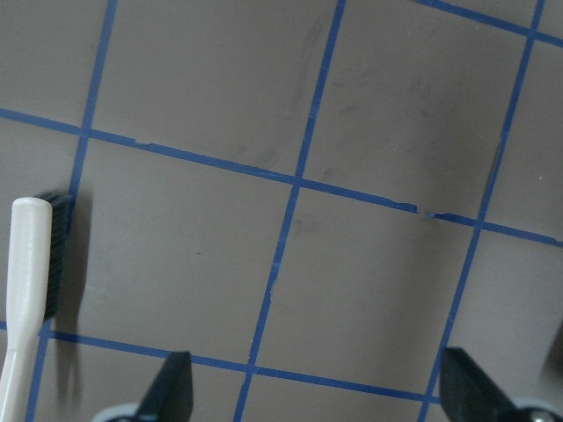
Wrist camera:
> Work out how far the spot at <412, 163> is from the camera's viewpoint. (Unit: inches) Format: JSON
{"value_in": 19.4}
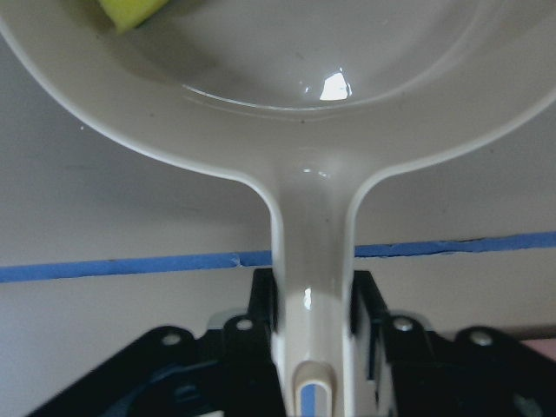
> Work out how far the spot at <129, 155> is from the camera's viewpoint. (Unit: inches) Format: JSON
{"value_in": 7.8}
